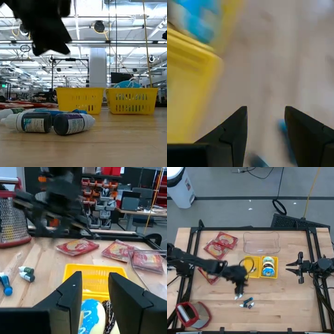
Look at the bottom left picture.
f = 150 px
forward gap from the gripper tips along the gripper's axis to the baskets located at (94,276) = 254 mm
